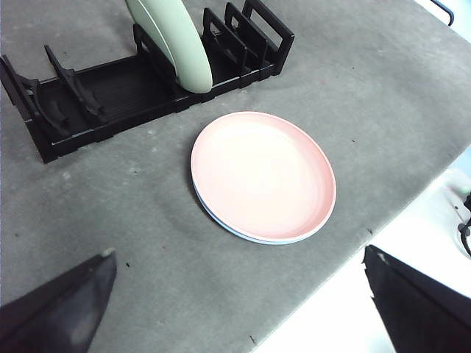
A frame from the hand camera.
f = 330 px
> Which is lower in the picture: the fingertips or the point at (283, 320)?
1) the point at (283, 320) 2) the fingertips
1)
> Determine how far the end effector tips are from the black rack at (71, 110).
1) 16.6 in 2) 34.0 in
1)
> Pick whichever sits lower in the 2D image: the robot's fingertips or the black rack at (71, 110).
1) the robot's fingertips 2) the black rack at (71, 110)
1)
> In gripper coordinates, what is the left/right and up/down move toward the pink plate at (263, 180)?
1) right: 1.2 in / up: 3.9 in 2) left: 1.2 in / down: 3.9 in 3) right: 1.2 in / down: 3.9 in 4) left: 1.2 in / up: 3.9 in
3)
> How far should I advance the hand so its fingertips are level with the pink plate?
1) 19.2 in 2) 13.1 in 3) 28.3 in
2)
